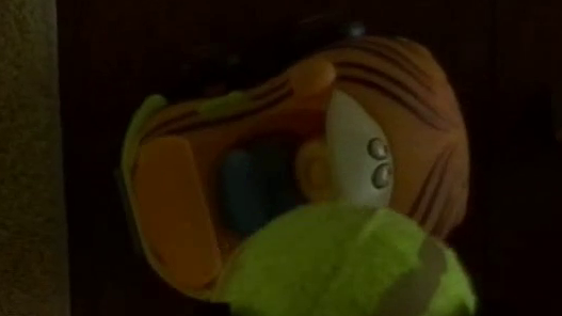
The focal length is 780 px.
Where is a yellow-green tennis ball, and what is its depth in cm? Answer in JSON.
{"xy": [344, 288], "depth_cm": 16.2}
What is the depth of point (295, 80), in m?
0.246
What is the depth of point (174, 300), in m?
0.310
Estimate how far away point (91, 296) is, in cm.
30.7
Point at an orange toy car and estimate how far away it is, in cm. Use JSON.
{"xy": [344, 130], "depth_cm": 24.0}
